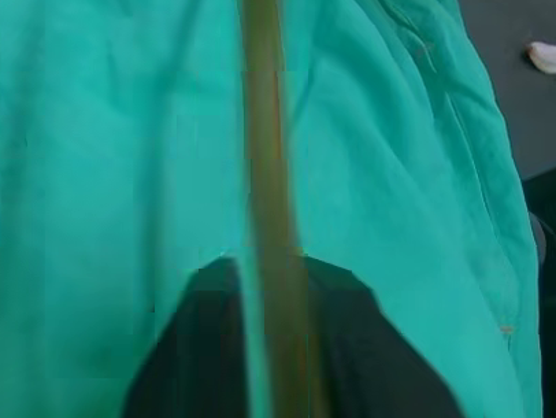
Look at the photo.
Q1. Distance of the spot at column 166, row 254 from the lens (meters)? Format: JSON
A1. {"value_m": 0.152}

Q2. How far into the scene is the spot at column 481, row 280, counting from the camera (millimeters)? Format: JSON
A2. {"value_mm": 224}

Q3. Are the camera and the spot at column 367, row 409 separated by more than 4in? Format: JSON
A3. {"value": false}

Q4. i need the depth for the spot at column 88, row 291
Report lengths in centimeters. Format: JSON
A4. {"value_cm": 13.9}

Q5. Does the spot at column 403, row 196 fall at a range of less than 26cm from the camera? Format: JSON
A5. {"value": true}

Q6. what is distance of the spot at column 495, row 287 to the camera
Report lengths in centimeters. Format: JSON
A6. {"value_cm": 22.3}

